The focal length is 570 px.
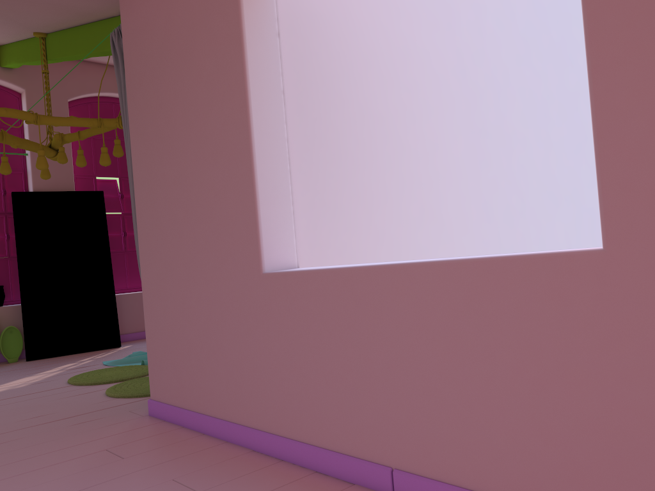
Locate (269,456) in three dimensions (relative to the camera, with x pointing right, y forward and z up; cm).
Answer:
(-29, 287, -103)

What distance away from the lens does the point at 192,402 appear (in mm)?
3454

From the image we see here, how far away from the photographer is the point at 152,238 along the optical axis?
12.3 feet

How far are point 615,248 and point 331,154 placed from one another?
6.53 feet

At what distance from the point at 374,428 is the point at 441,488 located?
367 mm

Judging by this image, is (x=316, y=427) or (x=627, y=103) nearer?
(x=627, y=103)

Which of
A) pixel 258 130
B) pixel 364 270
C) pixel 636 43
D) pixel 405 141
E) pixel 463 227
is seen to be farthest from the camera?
pixel 463 227

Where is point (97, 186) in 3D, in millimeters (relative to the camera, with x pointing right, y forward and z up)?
(-3444, 8495, 984)

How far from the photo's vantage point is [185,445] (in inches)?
124

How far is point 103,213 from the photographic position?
800 centimetres

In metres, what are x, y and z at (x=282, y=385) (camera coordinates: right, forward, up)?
(-0.22, 2.78, -0.65)

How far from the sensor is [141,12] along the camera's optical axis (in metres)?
3.69

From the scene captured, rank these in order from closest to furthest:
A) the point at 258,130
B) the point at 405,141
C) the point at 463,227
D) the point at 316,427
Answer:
the point at 316,427, the point at 258,130, the point at 405,141, the point at 463,227

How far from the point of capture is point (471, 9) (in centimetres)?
448

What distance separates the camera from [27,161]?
7759 mm

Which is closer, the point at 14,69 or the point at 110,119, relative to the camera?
the point at 110,119

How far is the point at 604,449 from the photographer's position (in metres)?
1.66

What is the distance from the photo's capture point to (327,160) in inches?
131

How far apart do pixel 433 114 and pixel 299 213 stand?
4.91 ft

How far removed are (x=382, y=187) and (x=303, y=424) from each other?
1625mm

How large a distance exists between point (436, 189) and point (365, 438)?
7.01 ft

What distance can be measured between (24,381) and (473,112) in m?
4.96

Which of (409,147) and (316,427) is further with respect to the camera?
(409,147)
